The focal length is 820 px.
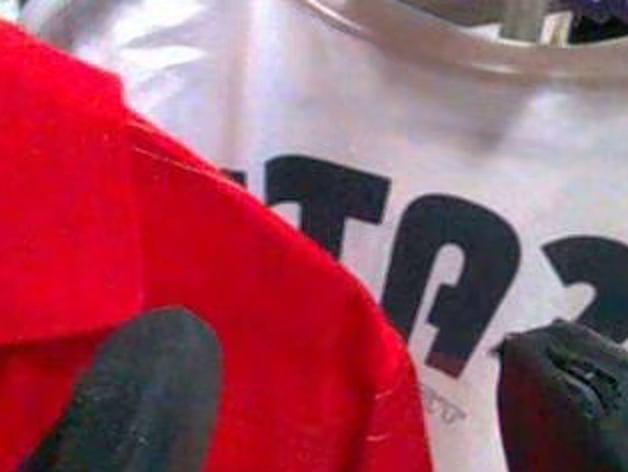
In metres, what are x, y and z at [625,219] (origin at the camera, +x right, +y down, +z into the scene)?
(0.135, -0.007, 0.358)

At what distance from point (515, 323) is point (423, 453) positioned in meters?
0.126

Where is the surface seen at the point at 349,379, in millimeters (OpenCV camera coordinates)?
(12, 48, 271)

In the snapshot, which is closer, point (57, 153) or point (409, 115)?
point (57, 153)

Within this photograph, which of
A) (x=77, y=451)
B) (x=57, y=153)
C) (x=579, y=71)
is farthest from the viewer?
(x=579, y=71)

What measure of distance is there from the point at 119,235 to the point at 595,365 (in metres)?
0.193

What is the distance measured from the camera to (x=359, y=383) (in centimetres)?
27.0

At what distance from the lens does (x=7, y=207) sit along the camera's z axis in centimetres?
25.1

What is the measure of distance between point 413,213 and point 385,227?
0.65 inches

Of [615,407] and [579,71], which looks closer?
[615,407]

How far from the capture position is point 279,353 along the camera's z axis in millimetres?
275

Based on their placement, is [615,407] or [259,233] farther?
[259,233]

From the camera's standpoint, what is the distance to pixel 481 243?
0.387 metres

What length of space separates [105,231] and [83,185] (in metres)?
0.016

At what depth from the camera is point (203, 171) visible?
243mm

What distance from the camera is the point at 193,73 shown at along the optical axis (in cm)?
39.4

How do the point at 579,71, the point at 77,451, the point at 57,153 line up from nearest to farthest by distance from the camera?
the point at 77,451 → the point at 57,153 → the point at 579,71

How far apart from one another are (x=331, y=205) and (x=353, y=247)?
24mm

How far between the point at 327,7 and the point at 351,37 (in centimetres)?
1.7

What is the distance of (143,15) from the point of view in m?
0.385

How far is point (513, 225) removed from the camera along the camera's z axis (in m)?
0.378

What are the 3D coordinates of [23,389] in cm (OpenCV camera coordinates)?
(-10.9, 5.7, 29.8)

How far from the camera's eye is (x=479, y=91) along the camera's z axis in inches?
14.15
